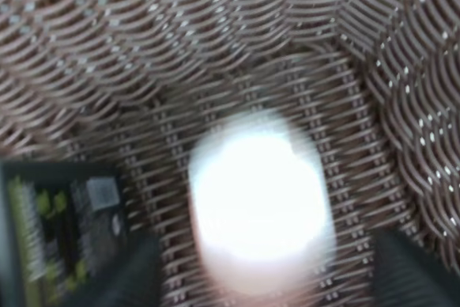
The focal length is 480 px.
### To slide the small pink bottle at pixel column 261, row 207 horizontally in the image until it touches the dark green bottle at pixel column 65, row 232, which way does the small pink bottle at pixel column 261, row 207 move, left or right?
Left

### Were the two exactly the same model, which would appear bigger in this gripper's view, the dark green bottle at pixel column 65, row 232 or the small pink bottle at pixel column 261, row 207?
The dark green bottle

### To bring the dark green bottle at pixel column 65, row 232 within the gripper's grasp, should the gripper travel toward the camera image's left side?
Yes

